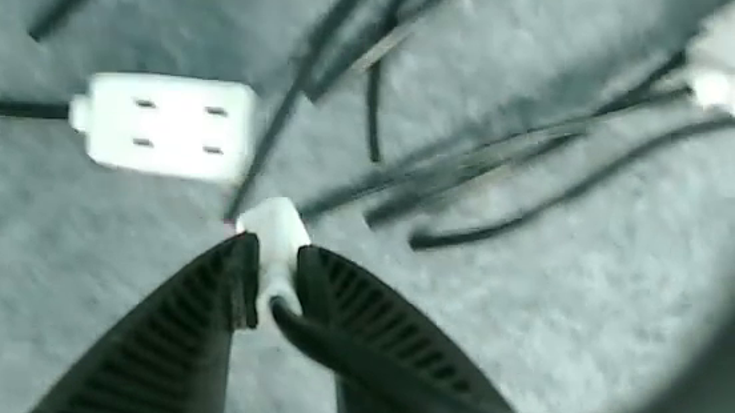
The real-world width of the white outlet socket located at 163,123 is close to 3.3 cm.
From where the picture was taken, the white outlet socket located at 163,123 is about 19.3 cm away.
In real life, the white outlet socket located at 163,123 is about 6.2 cm long.
